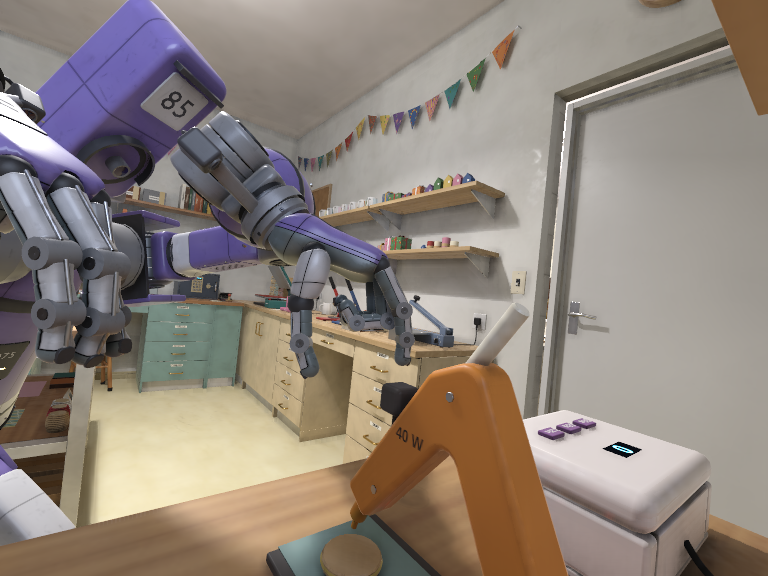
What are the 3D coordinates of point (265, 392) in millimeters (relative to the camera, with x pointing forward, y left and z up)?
(2860, 944, -833)

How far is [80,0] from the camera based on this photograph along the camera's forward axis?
2348mm

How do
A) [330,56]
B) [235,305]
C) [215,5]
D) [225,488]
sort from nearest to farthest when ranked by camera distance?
[225,488] → [215,5] → [330,56] → [235,305]

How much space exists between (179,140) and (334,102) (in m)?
3.462

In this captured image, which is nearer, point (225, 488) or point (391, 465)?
point (391, 465)

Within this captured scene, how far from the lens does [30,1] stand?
240.4 cm

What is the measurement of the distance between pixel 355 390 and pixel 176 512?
1.573 metres

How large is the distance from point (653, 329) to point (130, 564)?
1714mm

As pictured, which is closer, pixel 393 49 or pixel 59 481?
pixel 59 481

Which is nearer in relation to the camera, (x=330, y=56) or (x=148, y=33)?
(x=148, y=33)

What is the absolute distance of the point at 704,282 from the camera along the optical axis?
51.95 inches

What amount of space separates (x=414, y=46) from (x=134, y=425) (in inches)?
124.01

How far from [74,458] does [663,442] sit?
1657 mm

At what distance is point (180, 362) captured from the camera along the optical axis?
312.6 centimetres

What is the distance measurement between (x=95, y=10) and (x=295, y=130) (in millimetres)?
1839

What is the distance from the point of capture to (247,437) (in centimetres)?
234.8

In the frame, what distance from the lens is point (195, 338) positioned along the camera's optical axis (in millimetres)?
3188

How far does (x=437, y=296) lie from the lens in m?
2.207

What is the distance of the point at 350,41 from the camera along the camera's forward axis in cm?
247.0

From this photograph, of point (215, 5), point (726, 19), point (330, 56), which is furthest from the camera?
point (330, 56)

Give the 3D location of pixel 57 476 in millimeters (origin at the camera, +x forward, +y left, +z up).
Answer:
(1360, 1237, -714)

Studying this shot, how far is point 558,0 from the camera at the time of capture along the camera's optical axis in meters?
1.750

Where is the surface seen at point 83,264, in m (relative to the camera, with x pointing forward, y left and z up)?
(0.178, 0.149, 0.012)
